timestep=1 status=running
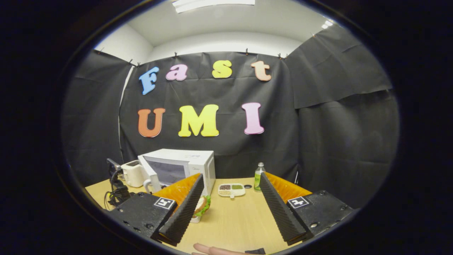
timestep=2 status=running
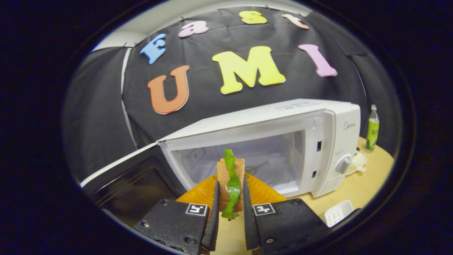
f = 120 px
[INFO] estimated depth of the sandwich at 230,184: 11cm
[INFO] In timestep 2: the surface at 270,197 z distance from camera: 8cm
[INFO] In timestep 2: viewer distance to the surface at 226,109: 58cm
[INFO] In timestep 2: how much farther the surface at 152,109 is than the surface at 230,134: 38cm
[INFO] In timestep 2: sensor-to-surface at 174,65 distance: 53cm
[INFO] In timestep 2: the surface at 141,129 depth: 57cm
